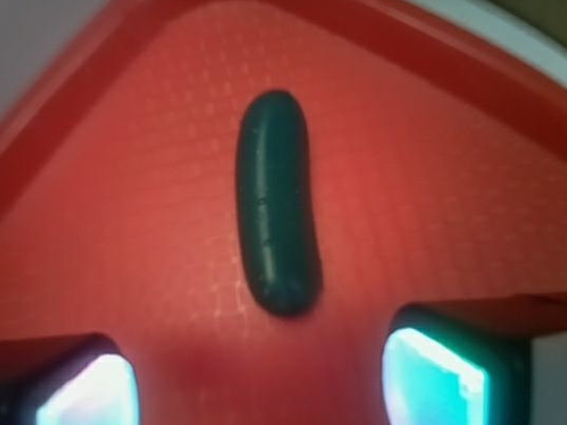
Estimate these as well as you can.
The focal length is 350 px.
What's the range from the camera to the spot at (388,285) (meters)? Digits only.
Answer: 0.119
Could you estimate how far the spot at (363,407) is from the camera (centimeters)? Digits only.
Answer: 10.8
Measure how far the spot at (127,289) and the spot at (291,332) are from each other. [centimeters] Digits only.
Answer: 6.0
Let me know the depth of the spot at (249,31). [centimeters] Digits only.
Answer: 15.0
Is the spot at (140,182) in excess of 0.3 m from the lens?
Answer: no
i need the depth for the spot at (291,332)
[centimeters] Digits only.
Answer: 11.4
